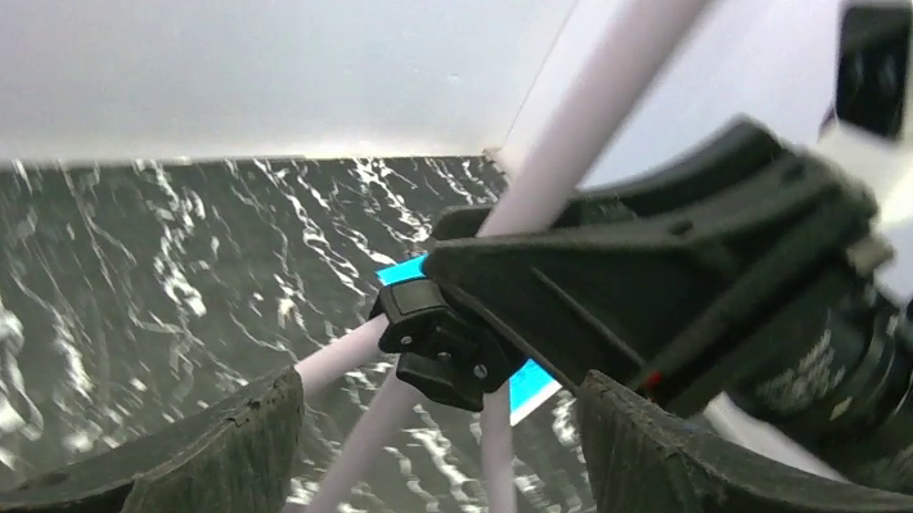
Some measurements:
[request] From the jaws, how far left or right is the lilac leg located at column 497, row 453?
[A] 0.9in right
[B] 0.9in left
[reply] [A] 0.9in right
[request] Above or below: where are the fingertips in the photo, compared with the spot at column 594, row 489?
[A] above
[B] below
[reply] [A] above
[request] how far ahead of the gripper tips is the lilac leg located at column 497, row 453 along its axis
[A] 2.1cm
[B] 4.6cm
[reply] [A] 2.1cm
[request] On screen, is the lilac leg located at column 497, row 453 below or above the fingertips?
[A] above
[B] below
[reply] [B] below
